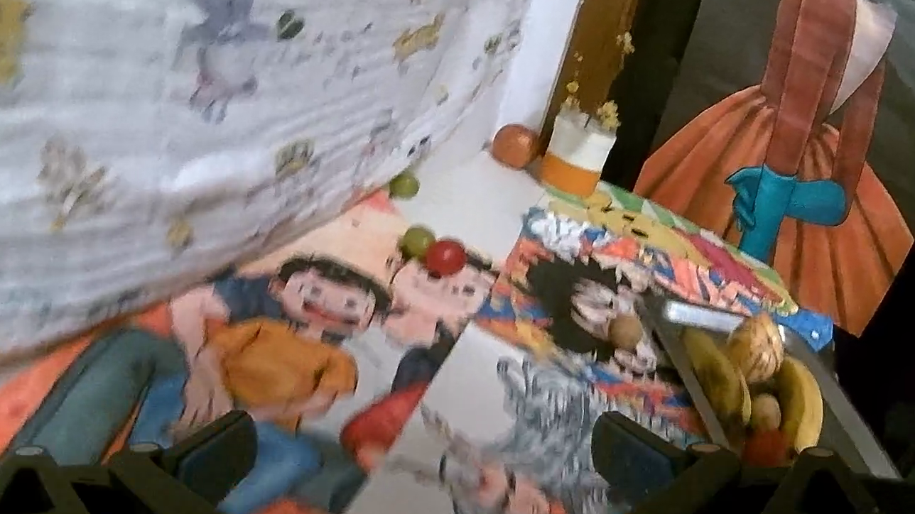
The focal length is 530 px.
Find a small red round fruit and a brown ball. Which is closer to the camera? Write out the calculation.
Small red round fruit: at (445, 259), depth ≈ 38.1 cm
Brown ball: at (516, 143), depth ≈ 68.4 cm
Depths: 38.1 < 68.4
Closer: small red round fruit
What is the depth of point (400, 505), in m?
0.202
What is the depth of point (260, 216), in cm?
26.4
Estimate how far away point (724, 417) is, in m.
0.301
